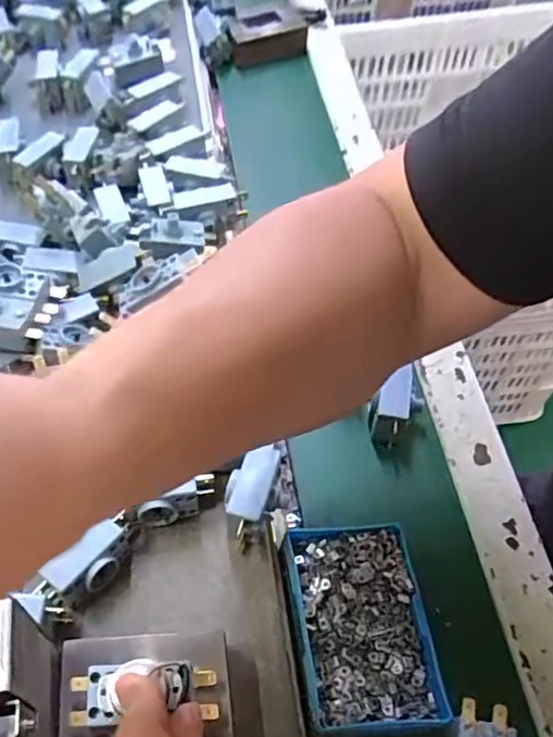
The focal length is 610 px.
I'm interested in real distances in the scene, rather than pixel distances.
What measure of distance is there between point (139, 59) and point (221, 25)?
5.60 inches

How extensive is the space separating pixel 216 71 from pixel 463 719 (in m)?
0.668

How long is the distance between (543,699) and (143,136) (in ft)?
1.643

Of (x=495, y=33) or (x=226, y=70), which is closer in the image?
(x=226, y=70)

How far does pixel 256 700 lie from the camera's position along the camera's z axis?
0.275 metres

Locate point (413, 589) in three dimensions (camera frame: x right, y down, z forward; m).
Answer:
(0.076, 0.124, 0.326)

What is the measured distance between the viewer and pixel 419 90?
1167 millimetres

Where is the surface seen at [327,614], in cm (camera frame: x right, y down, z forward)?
(3.0, 13.9, 32.3)

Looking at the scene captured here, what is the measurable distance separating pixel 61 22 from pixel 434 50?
67.0 centimetres

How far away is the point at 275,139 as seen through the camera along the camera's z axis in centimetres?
69.2

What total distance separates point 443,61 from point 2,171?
0.832 m

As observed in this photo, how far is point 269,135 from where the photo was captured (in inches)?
27.27

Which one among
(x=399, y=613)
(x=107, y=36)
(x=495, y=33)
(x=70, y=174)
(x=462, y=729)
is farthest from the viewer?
(x=495, y=33)

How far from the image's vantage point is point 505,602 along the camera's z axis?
1.140ft

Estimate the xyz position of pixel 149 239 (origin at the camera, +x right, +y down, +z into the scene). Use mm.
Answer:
(-92, -82, 459)

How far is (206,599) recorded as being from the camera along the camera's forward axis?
309mm

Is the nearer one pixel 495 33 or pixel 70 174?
pixel 70 174

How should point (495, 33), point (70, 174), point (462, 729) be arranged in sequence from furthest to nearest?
1. point (495, 33)
2. point (70, 174)
3. point (462, 729)

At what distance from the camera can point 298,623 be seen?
0.312 metres

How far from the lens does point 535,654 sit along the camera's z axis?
0.326 metres

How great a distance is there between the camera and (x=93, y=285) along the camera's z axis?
42.5 cm

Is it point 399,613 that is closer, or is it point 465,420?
point 399,613

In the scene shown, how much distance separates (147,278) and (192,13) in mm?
475
